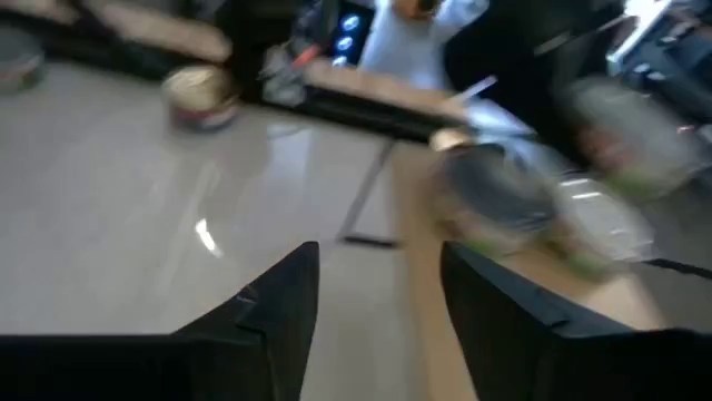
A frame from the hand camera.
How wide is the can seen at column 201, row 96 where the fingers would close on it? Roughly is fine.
Approximately 78 mm.
